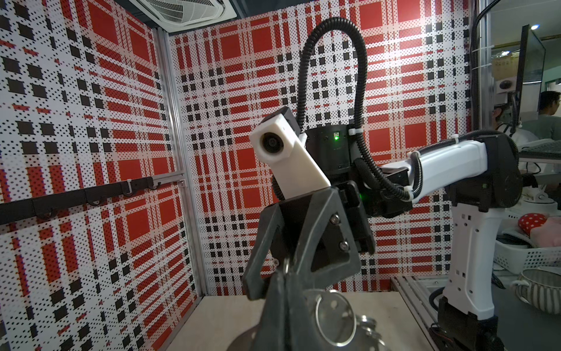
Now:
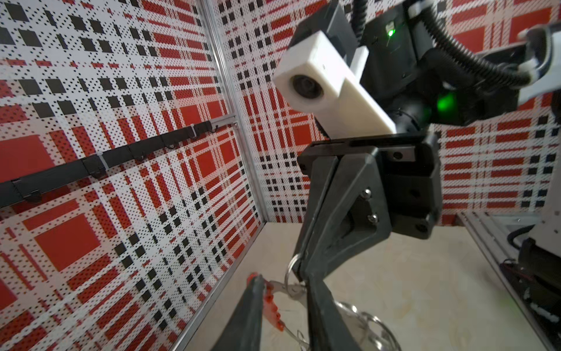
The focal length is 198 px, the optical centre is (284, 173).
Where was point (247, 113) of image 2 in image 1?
[196, 172]
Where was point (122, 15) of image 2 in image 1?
[72, 67]
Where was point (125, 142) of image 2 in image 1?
[29, 195]
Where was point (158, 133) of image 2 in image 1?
[81, 187]
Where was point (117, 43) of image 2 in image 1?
[56, 90]
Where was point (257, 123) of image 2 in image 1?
[207, 183]
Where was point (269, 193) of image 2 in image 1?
[211, 260]
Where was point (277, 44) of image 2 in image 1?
[234, 116]
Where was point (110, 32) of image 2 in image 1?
[51, 79]
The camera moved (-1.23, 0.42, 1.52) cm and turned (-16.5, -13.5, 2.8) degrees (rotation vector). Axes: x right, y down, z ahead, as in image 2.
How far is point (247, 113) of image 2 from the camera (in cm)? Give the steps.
Match in image 1: (196, 172)
Lens distortion: small
With the camera's turn undone = (196, 172) rotated by (16.5, 13.5, -2.8) degrees = (244, 118)
Disparity in y = 118 - 113 = 5 px, too small to triangulate
Estimated depth ≈ 78.8 cm
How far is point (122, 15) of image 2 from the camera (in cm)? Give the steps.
Match in image 1: (72, 67)
Lens distortion: small, but non-square pixels can throw off triangulation
Estimated depth ≈ 44.9 cm
